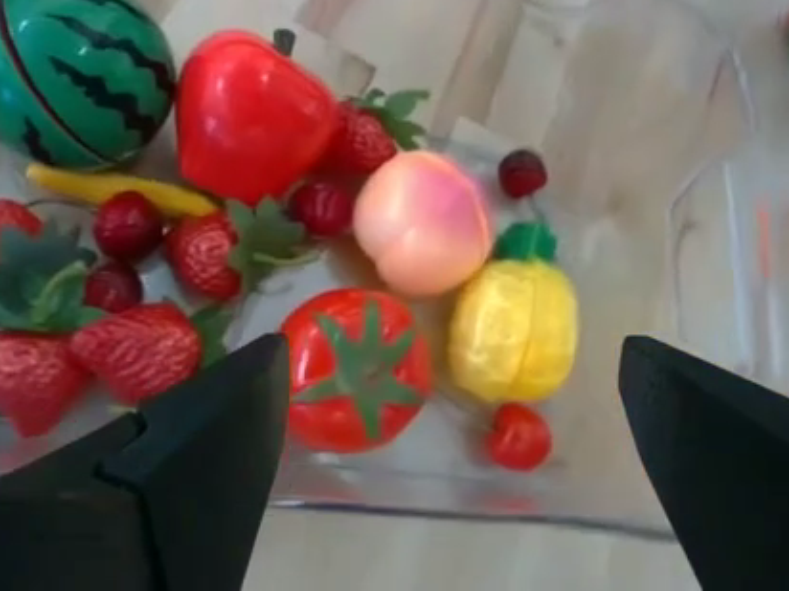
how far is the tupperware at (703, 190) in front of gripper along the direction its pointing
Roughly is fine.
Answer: 23 cm.
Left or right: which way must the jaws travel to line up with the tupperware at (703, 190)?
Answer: Right.
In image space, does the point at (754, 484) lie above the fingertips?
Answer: No.
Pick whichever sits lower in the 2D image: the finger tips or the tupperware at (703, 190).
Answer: The finger tips.
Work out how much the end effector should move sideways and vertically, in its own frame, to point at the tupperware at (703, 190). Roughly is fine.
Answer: Right by 15 cm and down by 3 cm.
